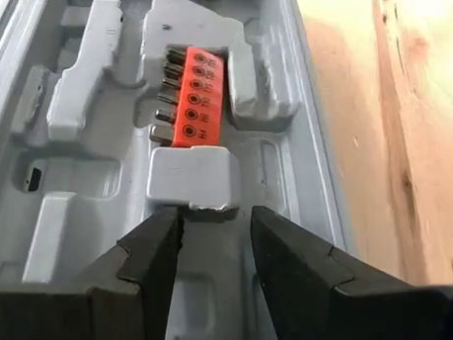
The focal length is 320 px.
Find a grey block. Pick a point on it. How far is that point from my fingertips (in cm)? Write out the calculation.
Where the fingertips would meet: at (213, 221), depth ≈ 11.0 cm
Grey block: at (190, 177), depth ≈ 11.4 cm
Ahead = object depth - fingertip depth = 11.4 - 11.0 = 0.4 cm
Right of the fingertips ≈ -0.7 cm
Down from the fingertips ≈ -1.5 cm
Total distance = sqrt(ahead^2 + right^2 + down^2) = sqrt(0.4^2 + (-0.7)^2 + (-1.5)^2) = 1.7 cm
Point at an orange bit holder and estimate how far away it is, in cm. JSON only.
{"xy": [195, 82], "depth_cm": 13.1}
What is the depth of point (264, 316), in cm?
10.2
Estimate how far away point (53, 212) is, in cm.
11.4
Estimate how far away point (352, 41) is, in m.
0.164
